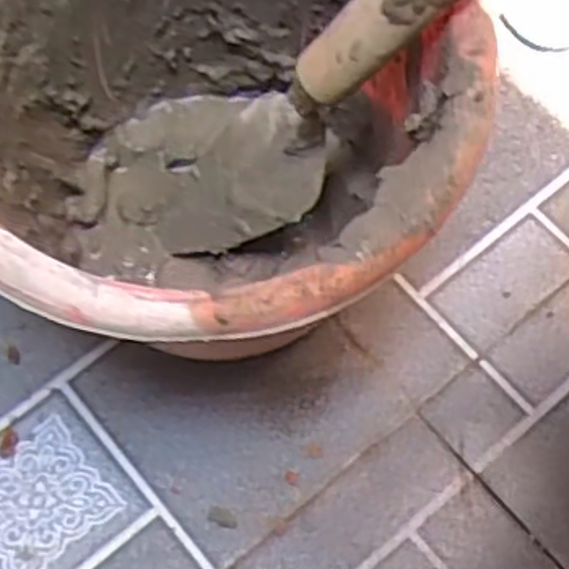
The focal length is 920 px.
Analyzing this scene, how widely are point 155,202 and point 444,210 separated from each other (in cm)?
27.2

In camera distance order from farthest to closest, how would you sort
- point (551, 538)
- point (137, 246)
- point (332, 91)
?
point (137, 246) → point (551, 538) → point (332, 91)

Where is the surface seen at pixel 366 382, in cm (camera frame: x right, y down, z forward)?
(5.0, 6.0, 55.4)

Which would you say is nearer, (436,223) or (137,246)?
(436,223)

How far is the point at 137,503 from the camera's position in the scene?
20.87 inches

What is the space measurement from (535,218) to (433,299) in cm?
9.1

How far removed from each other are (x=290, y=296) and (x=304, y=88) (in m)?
0.141

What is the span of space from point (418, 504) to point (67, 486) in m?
0.204

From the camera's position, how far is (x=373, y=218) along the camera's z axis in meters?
0.382

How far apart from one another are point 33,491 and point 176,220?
0.182m

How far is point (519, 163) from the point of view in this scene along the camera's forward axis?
0.612 metres

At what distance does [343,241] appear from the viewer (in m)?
0.380

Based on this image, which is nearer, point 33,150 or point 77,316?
point 77,316

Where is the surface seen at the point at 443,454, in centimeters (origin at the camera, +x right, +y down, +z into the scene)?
(9.4, 10.0, 53.1)

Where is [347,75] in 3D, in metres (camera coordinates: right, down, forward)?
(0.031, -0.101, 0.447)

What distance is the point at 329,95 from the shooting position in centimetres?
45.7

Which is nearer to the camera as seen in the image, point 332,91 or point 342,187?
point 332,91

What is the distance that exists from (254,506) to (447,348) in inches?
6.00

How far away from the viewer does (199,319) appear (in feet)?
1.206

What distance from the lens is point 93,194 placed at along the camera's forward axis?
601mm

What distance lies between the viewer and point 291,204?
52.7 centimetres

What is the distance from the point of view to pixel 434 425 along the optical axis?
540mm

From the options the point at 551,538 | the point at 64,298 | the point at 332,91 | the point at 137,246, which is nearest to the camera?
the point at 64,298
